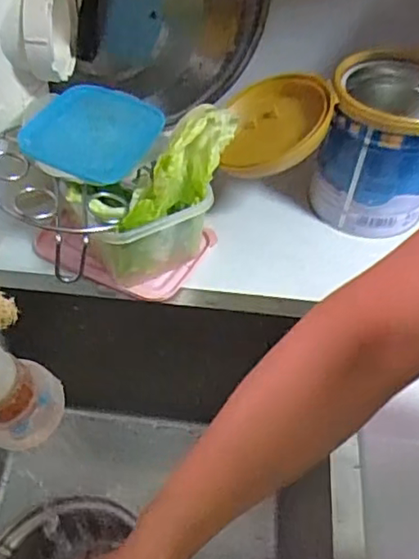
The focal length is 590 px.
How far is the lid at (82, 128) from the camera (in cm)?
58.6
